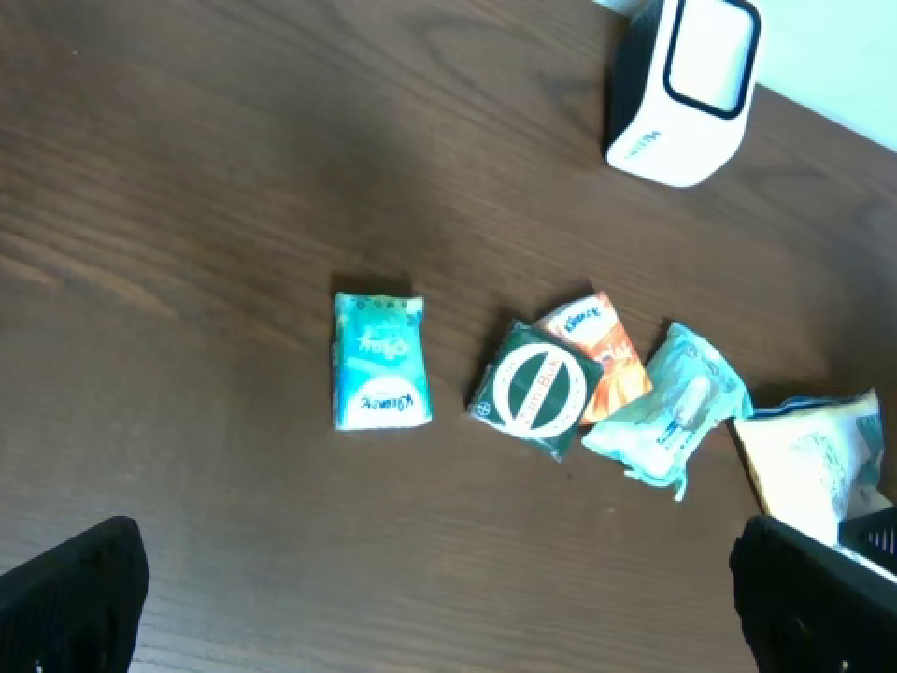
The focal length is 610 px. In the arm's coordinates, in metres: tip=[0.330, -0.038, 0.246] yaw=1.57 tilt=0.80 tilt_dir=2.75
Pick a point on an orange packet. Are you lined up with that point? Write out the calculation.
Orange packet: at (585, 324)
Where the gripper would land, going straight down: (257, 516)
Gap right in the image ≈ 0.190 m
Gap up in the image ≈ 0.120 m
Image right, in the arm's axes = (cos(yaw), sin(yaw)) = (cos(1.57), sin(1.57)) = (0.001, 1.000)
Image up, in the arm's axes = (-sin(yaw), cos(yaw)) = (-1.000, 0.001)
Move = gap right × image right + gap up × image up = 0.190 × (0.001, 1.000) + 0.120 × (-1.000, 0.001) = (-0.120, 0.190) m
Goal = tip + move = (0.330, -0.038) + (-0.120, 0.190) = (0.210, 0.152) m
Distance to move = √((-0.120)² + 0.190²) = 0.225 m
Lined up (within 0.02 m)? 0.225 ≥ 0.02, so no
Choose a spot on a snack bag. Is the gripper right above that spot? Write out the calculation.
Snack bag: at (382, 386)
Where the gripper would land, going straight down: (257, 516)
Gap right in the image ≈ 0.056 m
Gap up in the image ≈ 0.070 m
Image right, in the arm's axes = (cos(yaw), sin(yaw)) = (cos(1.57), sin(1.57)) = (0.001, 1.000)
Image up, in the arm's axes = (-sin(yaw), cos(yaw)) = (-1.000, 0.001)
Move = gap right × image right + gap up × image up = 0.056 × (0.001, 1.000) + 0.070 × (-1.000, 0.001) = (-0.070, 0.056) m
Goal = tip + move = (0.330, -0.038) + (-0.070, 0.056) = (0.260, 0.018) m
Distance to move = √((-0.070)² + 0.056²) = 0.090 m
Lined up (within 0.02 m)? 0.090 ≥ 0.02, so no
